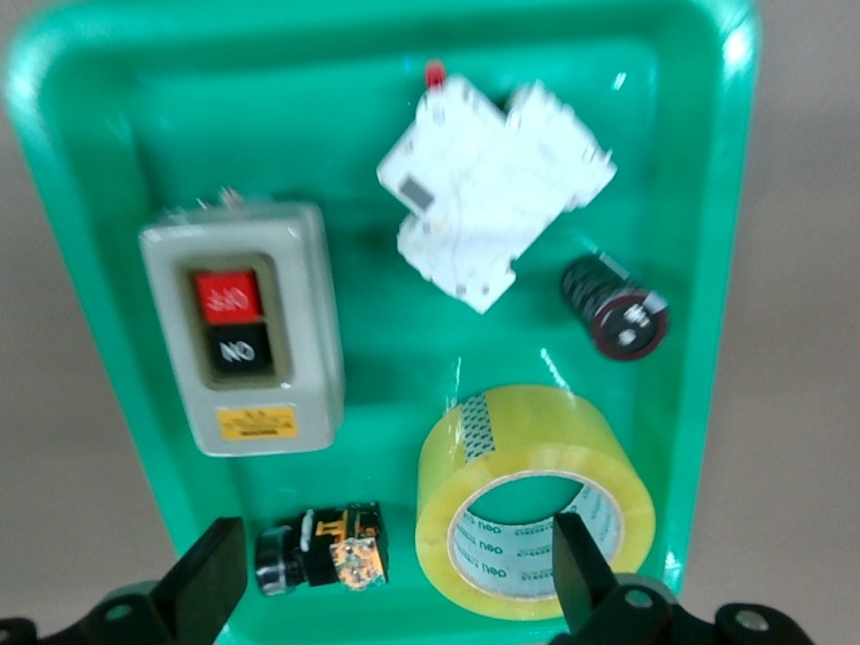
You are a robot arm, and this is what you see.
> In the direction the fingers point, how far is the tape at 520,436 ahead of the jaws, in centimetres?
6.7cm
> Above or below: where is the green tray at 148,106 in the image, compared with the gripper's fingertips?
Above
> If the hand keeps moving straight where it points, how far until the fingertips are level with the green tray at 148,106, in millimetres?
54mm
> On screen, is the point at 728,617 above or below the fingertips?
Below
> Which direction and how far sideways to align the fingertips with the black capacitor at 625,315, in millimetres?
82mm to the right
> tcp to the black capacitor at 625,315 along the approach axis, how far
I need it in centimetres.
3.6cm
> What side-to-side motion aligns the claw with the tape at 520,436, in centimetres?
4.8cm to the right
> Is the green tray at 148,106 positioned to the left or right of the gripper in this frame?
Left
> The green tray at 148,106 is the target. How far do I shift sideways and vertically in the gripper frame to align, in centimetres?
10.4cm to the left; 14.6cm up
